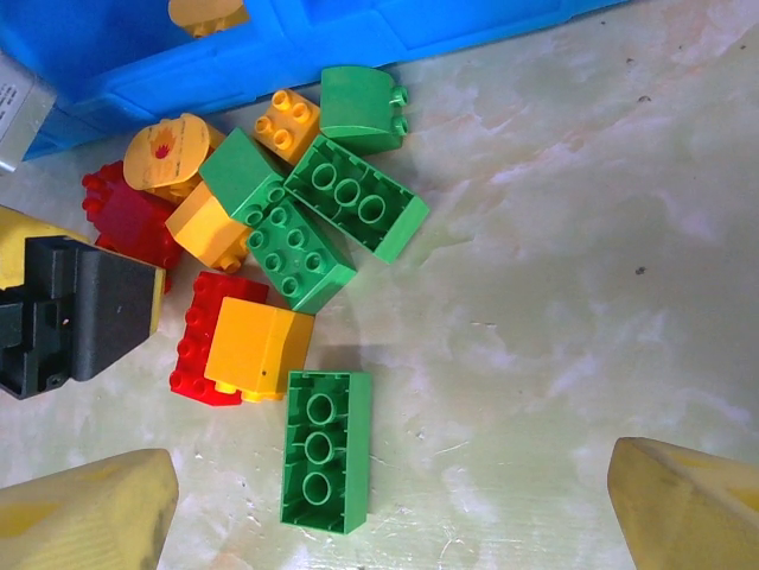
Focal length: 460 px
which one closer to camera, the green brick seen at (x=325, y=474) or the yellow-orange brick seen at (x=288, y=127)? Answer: the green brick
